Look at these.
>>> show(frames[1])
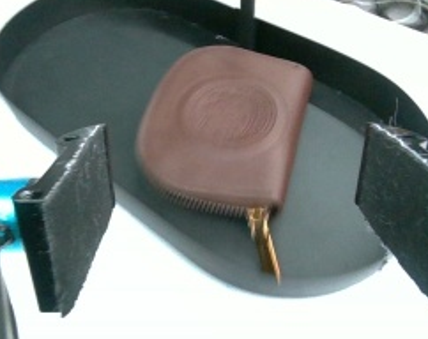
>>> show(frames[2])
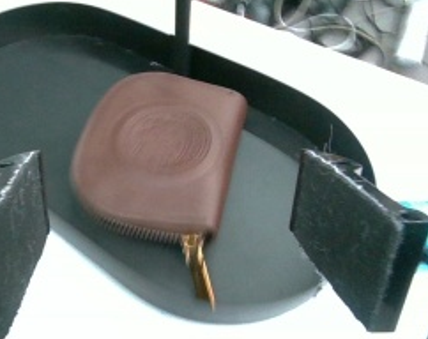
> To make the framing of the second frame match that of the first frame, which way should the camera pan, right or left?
left
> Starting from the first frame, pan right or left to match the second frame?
right
